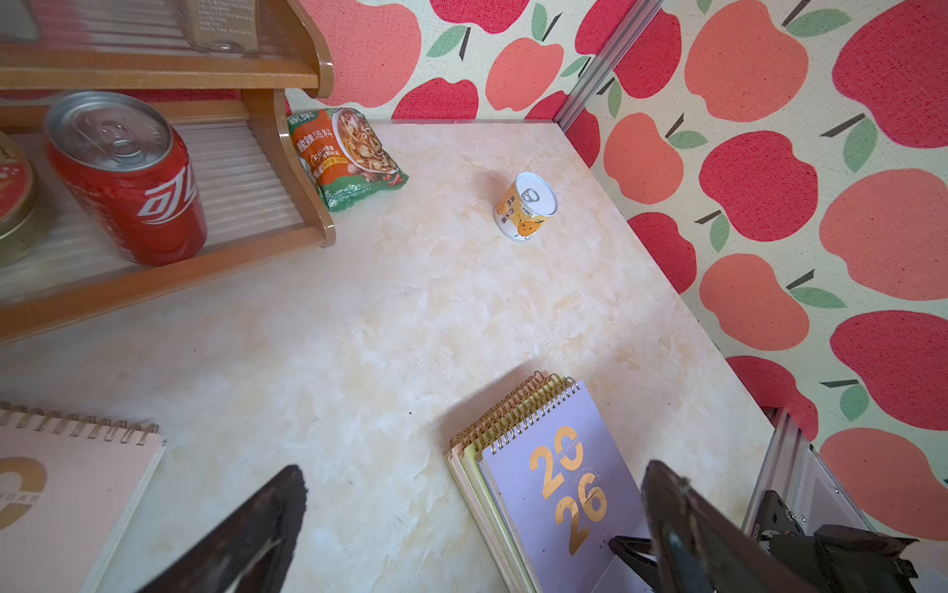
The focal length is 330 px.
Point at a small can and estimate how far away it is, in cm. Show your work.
Position in the image: (116, 151)
Edge pixels: (86, 209), (179, 136)
Size in pixels = √((179 − 86)² + (209 − 136)²) = 118 px
True size ≈ 7.1 cm
Depth = focal length × true size ÷ size in pixels = 330 × 7.1 ÷ 118 = 19.9 cm
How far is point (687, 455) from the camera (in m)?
0.464
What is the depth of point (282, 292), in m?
0.317
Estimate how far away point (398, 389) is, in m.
0.324
